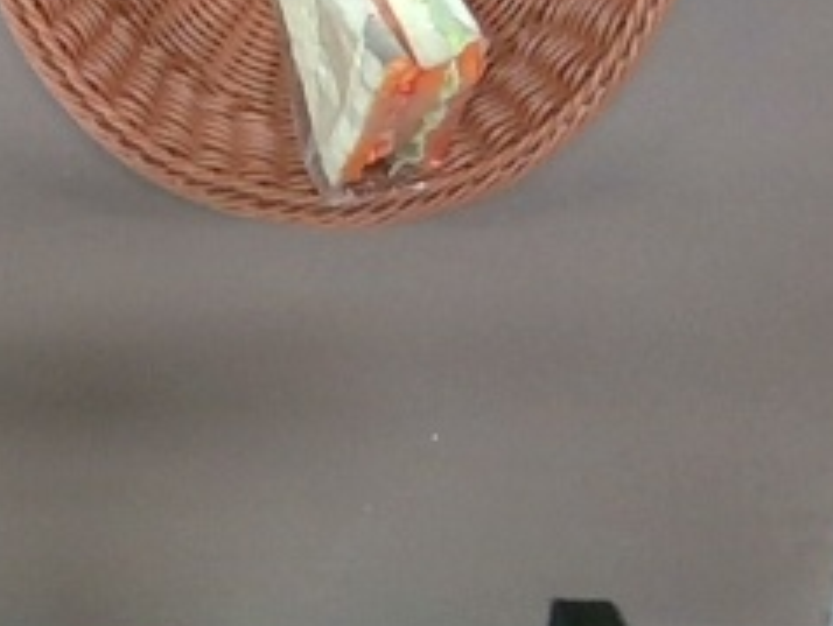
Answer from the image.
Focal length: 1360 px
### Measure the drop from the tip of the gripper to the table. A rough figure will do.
~46 cm

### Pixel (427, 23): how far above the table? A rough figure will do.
~12 cm

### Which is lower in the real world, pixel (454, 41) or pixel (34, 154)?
pixel (34, 154)

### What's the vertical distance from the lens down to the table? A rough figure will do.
~61 cm

